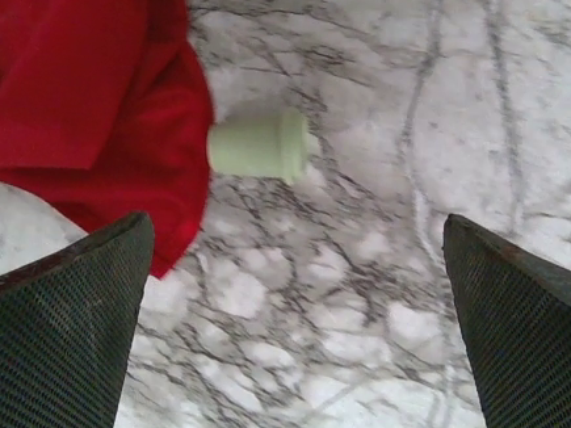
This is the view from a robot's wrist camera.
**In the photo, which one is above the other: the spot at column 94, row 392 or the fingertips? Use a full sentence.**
The fingertips appear above the spot at column 94, row 392 in the photo.

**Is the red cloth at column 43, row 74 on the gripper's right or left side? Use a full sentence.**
For alignment with the red cloth at column 43, row 74, the direction of travel is left.

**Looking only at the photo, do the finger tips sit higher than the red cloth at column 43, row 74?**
No.

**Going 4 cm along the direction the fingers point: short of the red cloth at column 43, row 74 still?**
Yes.

